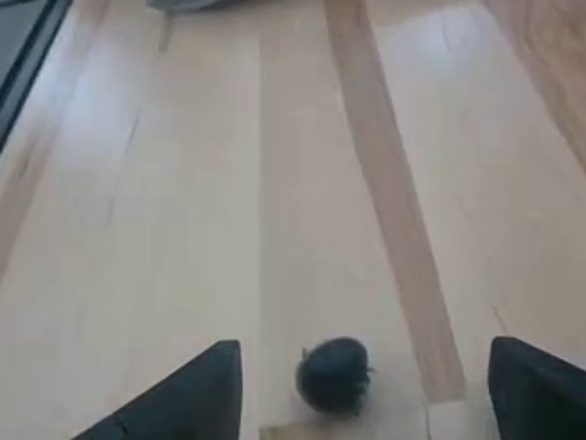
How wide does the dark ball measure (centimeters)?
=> 1.4 cm
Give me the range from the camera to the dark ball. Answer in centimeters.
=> 11.5 cm
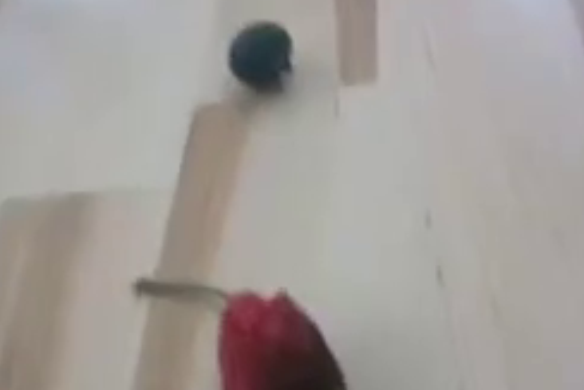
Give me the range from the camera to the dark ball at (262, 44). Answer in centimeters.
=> 17.6 cm
